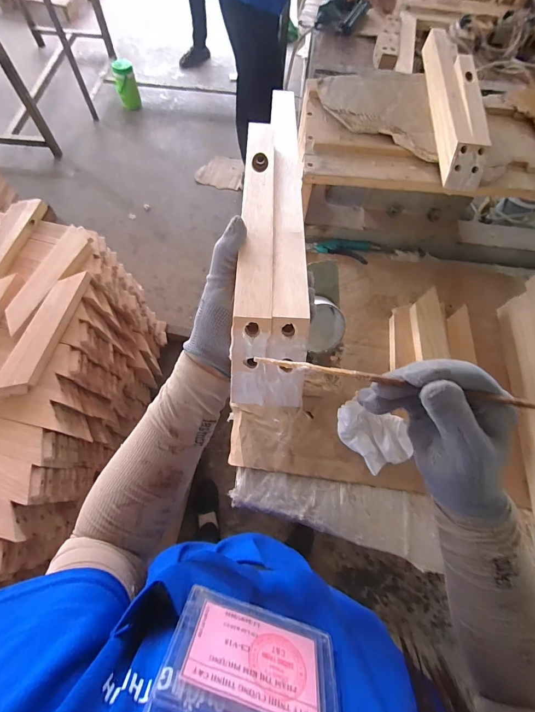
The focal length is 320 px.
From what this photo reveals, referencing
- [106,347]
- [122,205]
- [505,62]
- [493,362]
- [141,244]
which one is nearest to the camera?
[493,362]

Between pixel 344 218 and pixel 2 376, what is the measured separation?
0.860 meters

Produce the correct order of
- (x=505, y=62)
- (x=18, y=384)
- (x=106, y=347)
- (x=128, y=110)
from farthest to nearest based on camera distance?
(x=128, y=110)
(x=505, y=62)
(x=106, y=347)
(x=18, y=384)

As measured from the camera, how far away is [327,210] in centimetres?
85.0

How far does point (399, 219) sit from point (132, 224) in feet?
4.941

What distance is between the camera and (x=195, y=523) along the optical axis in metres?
1.220

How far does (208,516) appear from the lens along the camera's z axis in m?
1.232

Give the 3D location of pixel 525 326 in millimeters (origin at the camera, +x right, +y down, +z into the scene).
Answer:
(556, -67, 704)

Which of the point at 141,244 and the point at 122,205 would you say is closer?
the point at 141,244

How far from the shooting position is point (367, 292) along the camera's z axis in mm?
779

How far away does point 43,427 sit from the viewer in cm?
64.7

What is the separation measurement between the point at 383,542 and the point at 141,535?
501 millimetres

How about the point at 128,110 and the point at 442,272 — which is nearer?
the point at 442,272

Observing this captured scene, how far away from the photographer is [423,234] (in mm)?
843

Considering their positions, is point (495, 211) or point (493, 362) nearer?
point (493, 362)

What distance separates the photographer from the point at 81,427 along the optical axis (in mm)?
771

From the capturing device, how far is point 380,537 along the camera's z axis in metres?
0.631

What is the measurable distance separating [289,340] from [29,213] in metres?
0.906

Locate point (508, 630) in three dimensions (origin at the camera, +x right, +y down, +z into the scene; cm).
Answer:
(19.0, 21.5, 27.2)

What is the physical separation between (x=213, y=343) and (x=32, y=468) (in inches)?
22.44

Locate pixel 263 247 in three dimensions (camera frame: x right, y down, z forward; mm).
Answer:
(-4, -94, 269)

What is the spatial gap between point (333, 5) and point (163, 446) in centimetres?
163.8

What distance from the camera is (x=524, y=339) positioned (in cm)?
70.2
